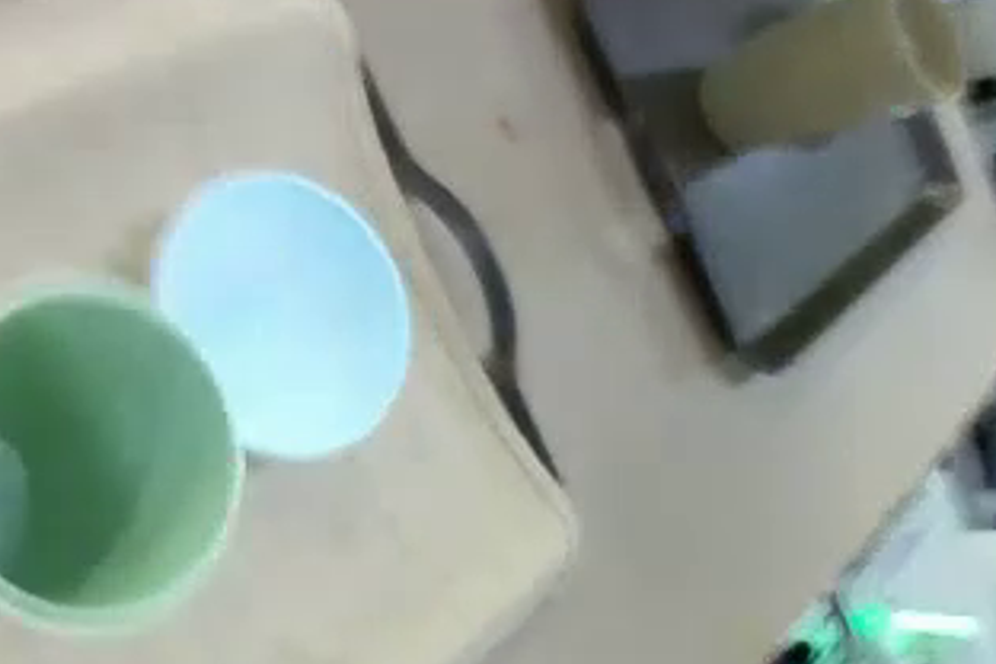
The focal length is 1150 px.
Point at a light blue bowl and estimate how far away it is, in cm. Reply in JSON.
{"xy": [279, 276], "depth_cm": 45.4}
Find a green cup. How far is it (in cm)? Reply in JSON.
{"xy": [59, 483], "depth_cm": 38.9}
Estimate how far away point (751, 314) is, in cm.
72.6
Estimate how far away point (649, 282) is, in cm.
67.0
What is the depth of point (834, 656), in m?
0.987
